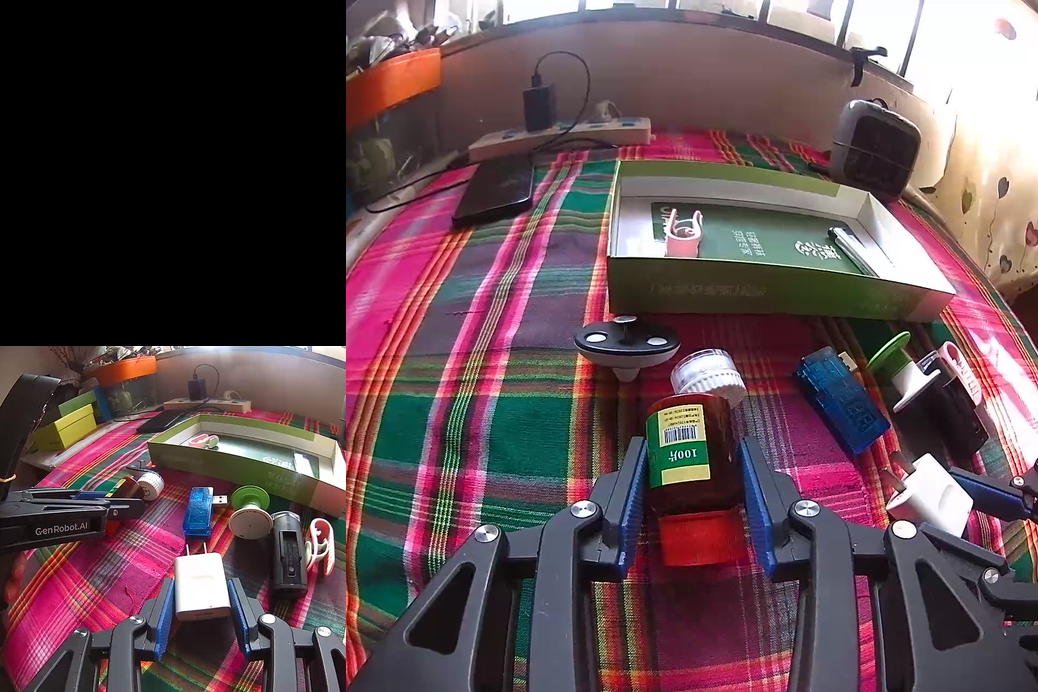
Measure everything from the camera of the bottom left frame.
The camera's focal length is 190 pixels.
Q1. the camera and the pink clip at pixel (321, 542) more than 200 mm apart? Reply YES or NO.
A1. NO.

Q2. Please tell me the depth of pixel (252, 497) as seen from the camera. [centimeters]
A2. Approximately 14.5 cm.

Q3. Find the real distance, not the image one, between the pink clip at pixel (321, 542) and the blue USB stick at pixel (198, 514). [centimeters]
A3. Approximately 10.7 cm.

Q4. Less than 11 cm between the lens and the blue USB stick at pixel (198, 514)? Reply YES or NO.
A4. NO.

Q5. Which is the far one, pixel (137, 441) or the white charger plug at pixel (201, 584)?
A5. Pixel (137, 441).

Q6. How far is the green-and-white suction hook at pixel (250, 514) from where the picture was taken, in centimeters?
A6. Approximately 12.7 cm.

